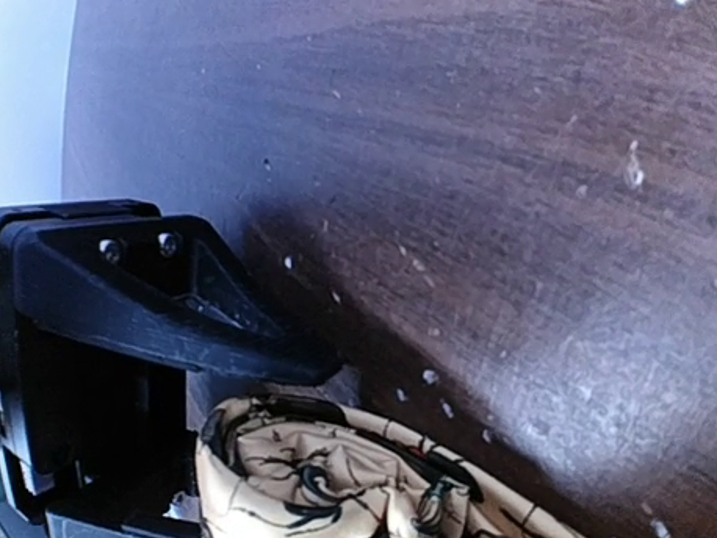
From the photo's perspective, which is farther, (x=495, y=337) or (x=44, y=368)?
(x=44, y=368)

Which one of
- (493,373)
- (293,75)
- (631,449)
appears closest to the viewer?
(631,449)

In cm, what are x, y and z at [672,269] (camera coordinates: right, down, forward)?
(4.1, 0.0, 6.1)

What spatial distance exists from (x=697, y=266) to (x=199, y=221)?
0.418 feet

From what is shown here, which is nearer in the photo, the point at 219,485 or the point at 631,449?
the point at 631,449

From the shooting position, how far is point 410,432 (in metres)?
0.100

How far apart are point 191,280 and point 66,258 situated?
0.139 ft

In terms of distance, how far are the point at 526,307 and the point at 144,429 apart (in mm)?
138

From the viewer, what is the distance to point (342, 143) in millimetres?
115

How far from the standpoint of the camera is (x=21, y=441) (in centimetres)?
12.2

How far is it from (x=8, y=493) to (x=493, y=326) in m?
0.159

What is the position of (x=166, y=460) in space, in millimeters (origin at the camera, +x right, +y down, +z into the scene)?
(-65, 63, 162)

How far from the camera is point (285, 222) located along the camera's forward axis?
137 millimetres

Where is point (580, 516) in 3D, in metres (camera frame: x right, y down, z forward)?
(0.035, 0.040, 0.074)

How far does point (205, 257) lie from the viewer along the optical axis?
0.143m

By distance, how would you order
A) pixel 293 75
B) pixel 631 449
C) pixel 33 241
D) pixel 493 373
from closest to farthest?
pixel 631 449 → pixel 493 373 → pixel 33 241 → pixel 293 75

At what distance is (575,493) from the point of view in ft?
0.245

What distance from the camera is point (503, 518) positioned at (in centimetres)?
8.2

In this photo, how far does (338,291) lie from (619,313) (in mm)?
67

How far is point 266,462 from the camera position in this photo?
9.3 centimetres

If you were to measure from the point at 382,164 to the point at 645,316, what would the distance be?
2.34 inches

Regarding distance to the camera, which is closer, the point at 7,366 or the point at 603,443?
the point at 603,443

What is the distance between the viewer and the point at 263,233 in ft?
0.485
